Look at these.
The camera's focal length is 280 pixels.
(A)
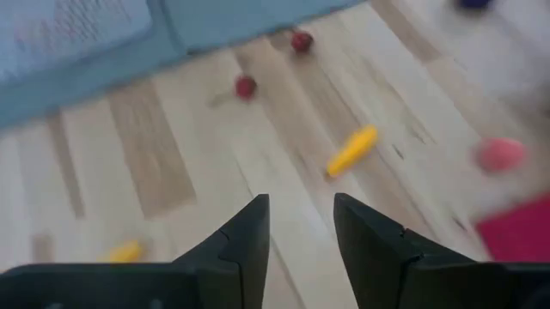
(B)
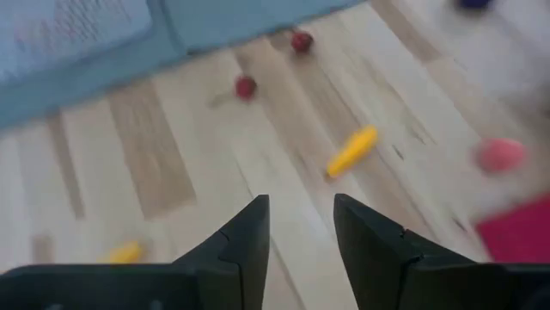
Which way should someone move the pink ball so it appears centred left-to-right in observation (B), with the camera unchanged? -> left
